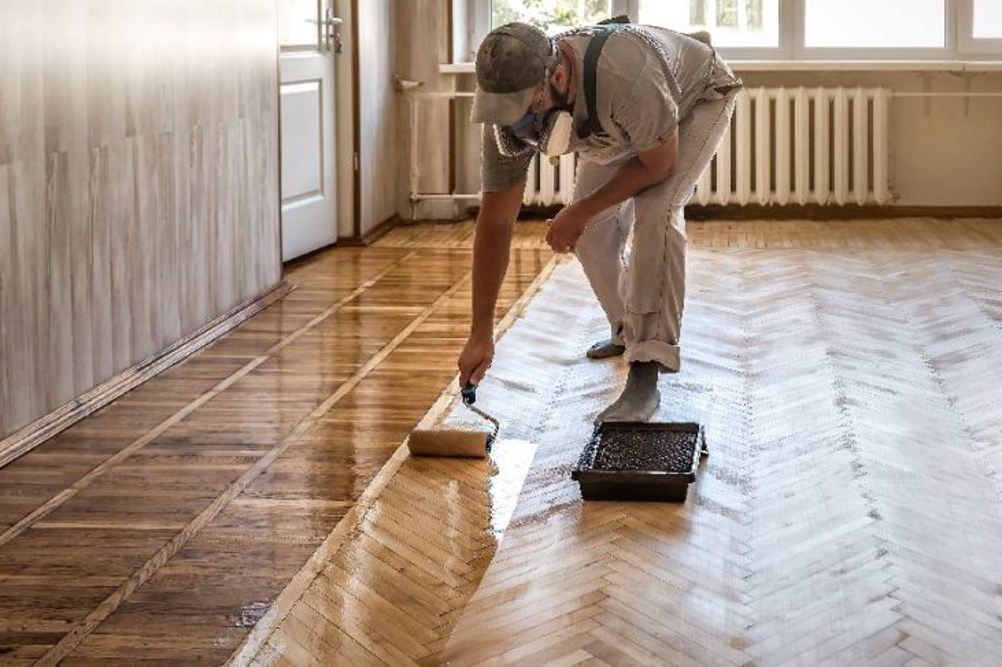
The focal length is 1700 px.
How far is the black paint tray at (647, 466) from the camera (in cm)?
338.1
